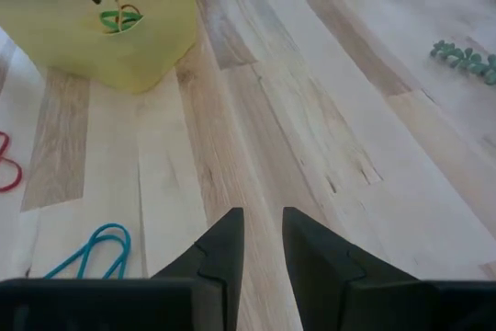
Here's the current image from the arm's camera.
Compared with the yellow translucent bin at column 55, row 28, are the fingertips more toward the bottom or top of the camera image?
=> Bottom.
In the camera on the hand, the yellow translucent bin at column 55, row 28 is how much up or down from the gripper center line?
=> Up: 8.0 centimeters.
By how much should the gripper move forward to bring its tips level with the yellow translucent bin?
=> Approx. 20.3 centimeters.
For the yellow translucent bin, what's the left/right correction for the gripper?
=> Left: 17.6 centimeters.
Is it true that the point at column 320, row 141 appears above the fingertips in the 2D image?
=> Yes.
